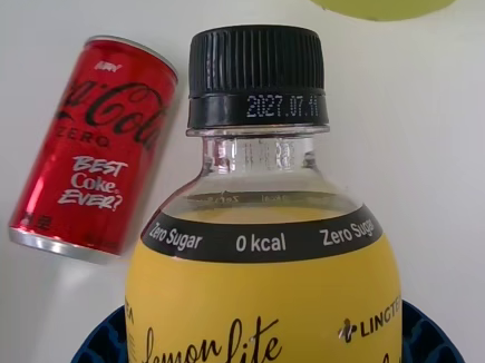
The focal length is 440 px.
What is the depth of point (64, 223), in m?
0.187
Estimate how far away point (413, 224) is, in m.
0.243
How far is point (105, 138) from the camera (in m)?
0.201
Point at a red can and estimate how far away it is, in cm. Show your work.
Position in the image: (86, 183)
Edges: (60, 253), (132, 43)
Apparent size = sqrt((132 - 60)^2 + (253 - 43)^2) = 222 px
True size ≈ 10.4 cm
Distance = focal length * true size / apparent size = 440 * 10.4 / 222 = 20.6 cm
